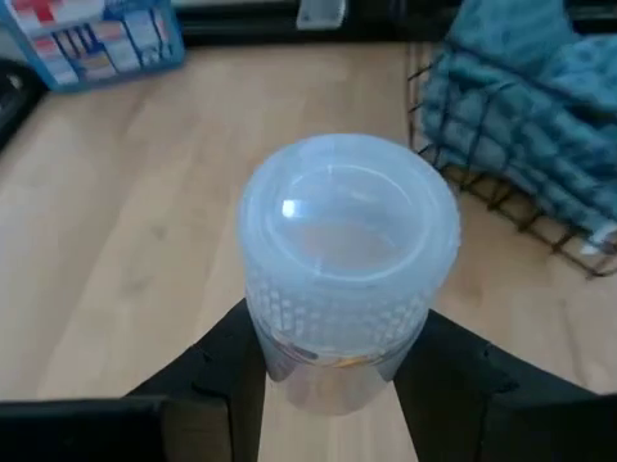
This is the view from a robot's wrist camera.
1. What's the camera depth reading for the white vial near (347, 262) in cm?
Around 5.9 cm.
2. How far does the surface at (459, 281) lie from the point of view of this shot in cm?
Around 28.7 cm.
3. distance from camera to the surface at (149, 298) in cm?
Around 29.7 cm.
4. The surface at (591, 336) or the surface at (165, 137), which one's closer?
The surface at (591, 336).
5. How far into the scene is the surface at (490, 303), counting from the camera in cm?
Around 27.6 cm.
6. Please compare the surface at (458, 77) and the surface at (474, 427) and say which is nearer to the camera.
The surface at (474, 427).
